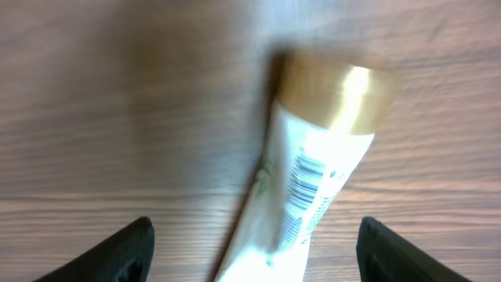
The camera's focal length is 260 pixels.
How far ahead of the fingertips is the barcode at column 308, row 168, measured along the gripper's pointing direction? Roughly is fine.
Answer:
3 centimetres
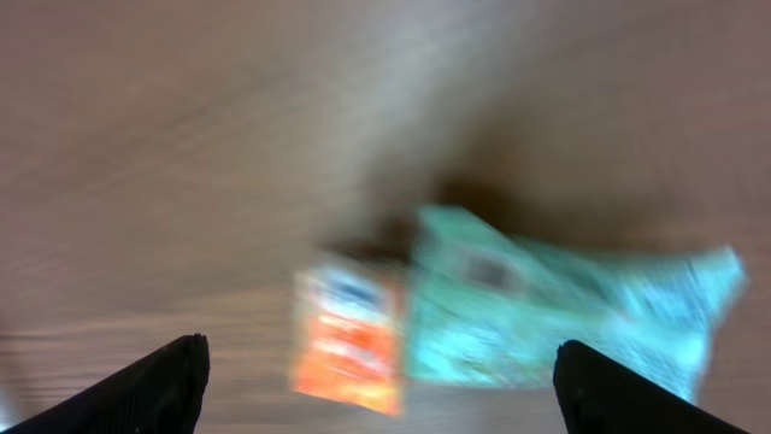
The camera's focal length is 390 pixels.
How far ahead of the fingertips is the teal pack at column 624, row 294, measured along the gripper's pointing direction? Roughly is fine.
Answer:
6 centimetres
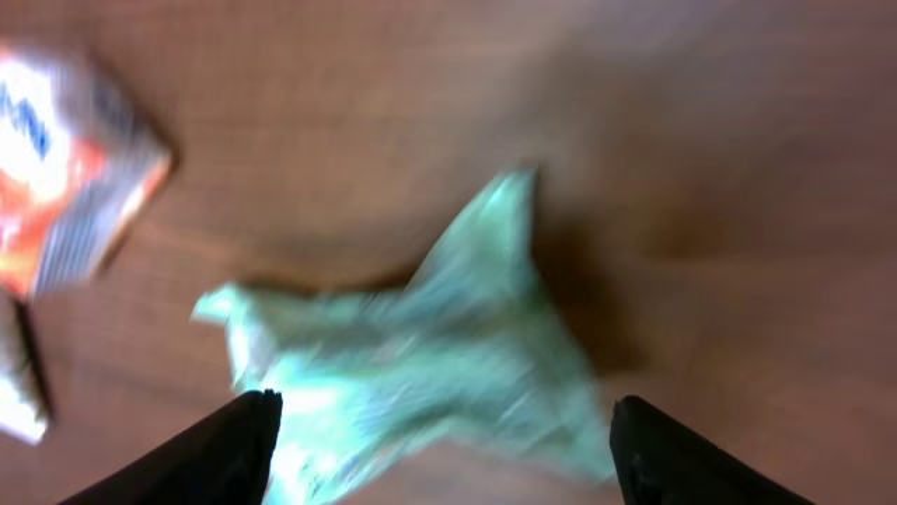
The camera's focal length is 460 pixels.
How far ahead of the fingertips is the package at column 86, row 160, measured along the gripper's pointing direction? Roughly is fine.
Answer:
6 centimetres
